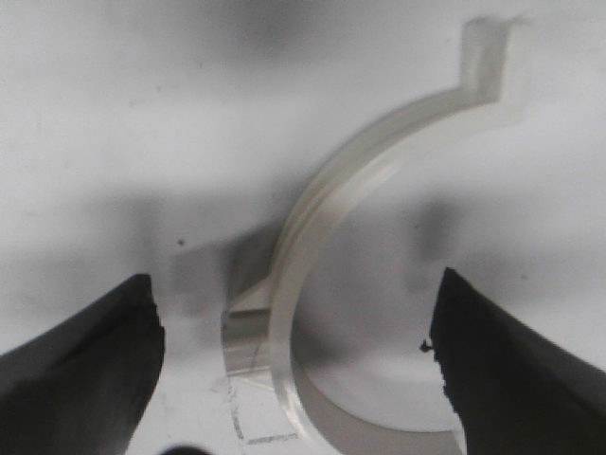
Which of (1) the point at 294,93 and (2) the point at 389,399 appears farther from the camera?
(2) the point at 389,399

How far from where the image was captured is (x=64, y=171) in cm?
11.5

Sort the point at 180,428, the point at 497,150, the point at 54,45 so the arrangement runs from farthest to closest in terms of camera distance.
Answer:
the point at 180,428, the point at 497,150, the point at 54,45

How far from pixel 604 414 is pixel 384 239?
0.073 meters

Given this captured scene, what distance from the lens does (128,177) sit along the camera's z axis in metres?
0.117

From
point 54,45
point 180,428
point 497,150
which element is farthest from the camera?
point 180,428

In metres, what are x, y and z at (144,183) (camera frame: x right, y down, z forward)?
(-0.041, -0.006, 0.118)

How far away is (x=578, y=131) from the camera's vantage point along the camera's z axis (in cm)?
12.7

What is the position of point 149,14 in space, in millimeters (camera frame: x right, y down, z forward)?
(-35, -43, 105)

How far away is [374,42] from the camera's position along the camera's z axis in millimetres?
112

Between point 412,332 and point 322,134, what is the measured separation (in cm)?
6.8

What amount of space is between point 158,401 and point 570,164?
138 millimetres

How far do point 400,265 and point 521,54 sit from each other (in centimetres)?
6.4

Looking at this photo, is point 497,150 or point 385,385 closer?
point 497,150

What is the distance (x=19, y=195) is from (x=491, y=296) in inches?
5.28

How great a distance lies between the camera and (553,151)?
0.128m

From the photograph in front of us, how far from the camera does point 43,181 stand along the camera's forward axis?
0.378ft

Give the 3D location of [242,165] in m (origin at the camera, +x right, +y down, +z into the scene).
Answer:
(-0.016, -0.011, 0.120)

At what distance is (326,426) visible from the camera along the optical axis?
0.439ft

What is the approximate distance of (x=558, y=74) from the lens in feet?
0.393

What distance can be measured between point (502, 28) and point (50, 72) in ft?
0.350

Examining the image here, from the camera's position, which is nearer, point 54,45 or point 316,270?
point 54,45

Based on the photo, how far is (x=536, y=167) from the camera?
0.129 metres
